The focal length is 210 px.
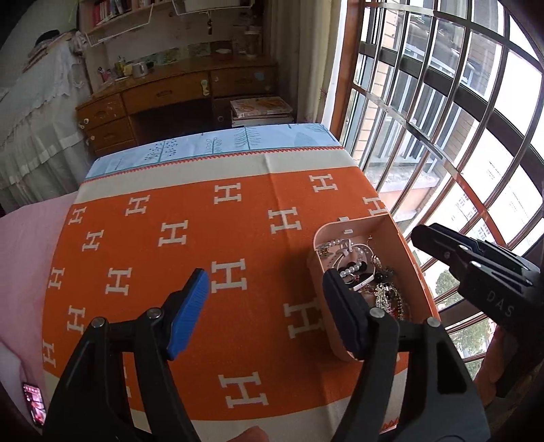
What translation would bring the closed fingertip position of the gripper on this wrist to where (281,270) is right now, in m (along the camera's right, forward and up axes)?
(0.020, 0.138, -0.041)

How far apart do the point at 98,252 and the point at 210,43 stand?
1.515m

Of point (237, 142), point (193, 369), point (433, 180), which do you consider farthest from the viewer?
point (433, 180)

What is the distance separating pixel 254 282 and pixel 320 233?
106 millimetres

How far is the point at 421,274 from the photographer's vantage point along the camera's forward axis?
0.838 feet

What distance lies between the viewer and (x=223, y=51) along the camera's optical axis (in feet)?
3.576

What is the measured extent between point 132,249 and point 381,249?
15.32 inches

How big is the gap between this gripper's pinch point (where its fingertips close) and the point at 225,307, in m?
0.142

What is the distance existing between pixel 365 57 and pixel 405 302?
0.886 m

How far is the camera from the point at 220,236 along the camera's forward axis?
0.302m

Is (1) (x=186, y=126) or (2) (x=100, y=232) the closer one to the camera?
(2) (x=100, y=232)

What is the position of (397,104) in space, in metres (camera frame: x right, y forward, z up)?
(0.442, 0.530, 0.368)

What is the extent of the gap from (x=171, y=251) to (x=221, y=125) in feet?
3.215

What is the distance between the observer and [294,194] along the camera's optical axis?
1.167ft

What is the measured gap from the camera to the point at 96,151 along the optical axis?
95.8 centimetres

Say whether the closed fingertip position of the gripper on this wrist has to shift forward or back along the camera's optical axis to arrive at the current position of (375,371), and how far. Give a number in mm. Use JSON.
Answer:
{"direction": "back", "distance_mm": 85}

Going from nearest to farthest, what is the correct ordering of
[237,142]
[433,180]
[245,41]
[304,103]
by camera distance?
[237,142] < [304,103] < [245,41] < [433,180]

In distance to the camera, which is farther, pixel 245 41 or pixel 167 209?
pixel 245 41

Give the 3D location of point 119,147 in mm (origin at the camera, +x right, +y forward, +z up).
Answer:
(-903, 1009, 409)

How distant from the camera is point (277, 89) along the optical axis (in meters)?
0.987

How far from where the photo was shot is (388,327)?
0.211 feet

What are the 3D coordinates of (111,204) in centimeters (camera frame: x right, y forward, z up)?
(-31.4, 33.7, 1.8)

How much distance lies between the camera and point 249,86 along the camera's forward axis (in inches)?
37.16

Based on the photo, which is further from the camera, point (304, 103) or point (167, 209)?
point (304, 103)

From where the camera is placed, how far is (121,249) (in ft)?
0.910

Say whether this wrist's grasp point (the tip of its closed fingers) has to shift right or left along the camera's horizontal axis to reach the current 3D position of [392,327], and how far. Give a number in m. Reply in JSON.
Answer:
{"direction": "right", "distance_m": 0.051}

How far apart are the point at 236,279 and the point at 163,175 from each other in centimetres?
26.9
